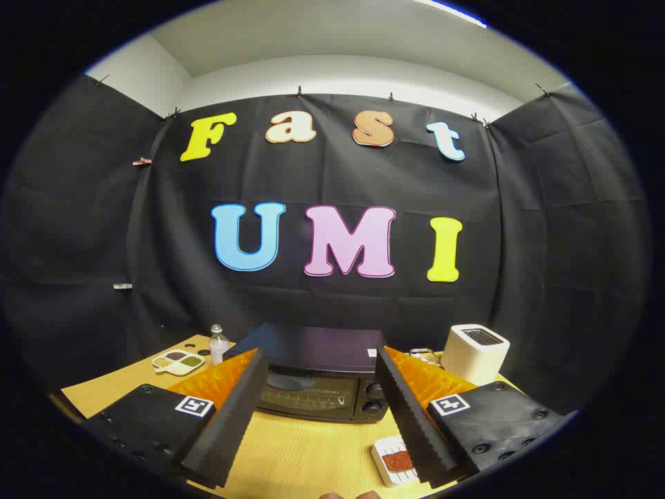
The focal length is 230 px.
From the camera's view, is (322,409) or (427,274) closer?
(322,409)

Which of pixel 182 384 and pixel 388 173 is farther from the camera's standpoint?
pixel 388 173

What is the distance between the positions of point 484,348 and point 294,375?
43.2 centimetres

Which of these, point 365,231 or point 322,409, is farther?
point 365,231

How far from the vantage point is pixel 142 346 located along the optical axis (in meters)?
0.66

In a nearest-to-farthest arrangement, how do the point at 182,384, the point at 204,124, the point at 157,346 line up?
1. the point at 182,384
2. the point at 157,346
3. the point at 204,124

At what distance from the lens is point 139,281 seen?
0.76 metres

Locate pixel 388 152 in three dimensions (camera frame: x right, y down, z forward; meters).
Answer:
(0.251, -0.491, 0.892)

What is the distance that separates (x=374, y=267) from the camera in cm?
85.8

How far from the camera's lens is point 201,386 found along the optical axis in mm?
77

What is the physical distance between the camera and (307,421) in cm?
32.9

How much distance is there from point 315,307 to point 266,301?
194 mm

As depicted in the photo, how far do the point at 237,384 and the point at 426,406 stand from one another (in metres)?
0.09

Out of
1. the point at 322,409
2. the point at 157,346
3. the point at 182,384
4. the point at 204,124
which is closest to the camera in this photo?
the point at 182,384

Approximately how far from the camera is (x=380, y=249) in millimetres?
863

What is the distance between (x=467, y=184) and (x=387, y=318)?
783 mm

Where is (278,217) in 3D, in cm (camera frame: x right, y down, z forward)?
(-21.1, -14.3, 86.3)

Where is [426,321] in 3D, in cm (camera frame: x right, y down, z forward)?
(39.0, 33.3, 83.6)

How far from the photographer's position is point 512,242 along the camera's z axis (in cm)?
84.7

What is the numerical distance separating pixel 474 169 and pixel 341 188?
2.261ft

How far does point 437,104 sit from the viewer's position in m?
0.92

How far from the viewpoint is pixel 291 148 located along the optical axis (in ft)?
2.89

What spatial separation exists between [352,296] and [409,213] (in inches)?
17.57
